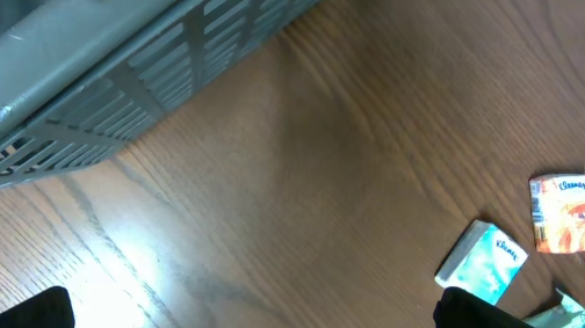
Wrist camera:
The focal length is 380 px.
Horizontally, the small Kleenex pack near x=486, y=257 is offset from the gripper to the right.
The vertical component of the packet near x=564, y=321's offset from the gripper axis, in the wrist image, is 209 millimetres down.
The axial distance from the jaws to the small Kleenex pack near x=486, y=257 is 208 millimetres.
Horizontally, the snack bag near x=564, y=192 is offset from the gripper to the right.
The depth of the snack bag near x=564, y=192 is 353 millimetres.
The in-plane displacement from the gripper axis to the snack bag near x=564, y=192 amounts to 297 millimetres right and 97 millimetres down.
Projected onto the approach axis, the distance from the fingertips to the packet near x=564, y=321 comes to 189 millimetres.
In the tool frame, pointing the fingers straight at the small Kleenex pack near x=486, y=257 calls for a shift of 219 millimetres right and 148 millimetres down.
